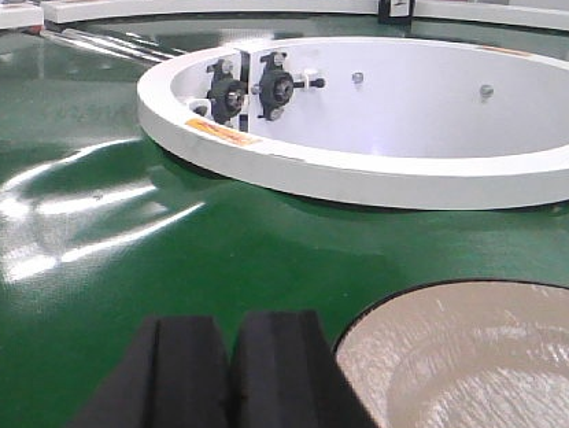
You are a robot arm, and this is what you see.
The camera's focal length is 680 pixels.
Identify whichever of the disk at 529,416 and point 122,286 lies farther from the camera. point 122,286
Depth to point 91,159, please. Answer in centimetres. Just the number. 64.7
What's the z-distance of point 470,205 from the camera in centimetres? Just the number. 57.6
